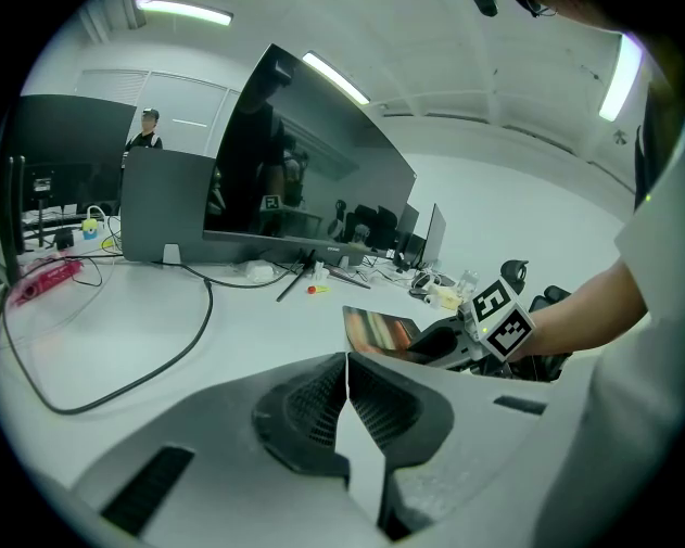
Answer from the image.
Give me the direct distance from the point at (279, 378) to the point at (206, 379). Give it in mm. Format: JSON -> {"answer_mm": 158}
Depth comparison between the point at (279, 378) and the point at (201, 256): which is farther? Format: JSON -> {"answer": "point at (201, 256)"}
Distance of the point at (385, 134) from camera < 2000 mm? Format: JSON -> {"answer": false}
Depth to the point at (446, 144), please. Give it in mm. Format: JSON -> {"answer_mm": 2062}
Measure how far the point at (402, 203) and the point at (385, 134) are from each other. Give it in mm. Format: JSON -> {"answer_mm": 3620}
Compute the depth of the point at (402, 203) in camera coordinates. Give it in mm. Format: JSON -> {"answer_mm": 582}
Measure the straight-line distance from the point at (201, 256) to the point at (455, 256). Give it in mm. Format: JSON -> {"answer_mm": 2657}
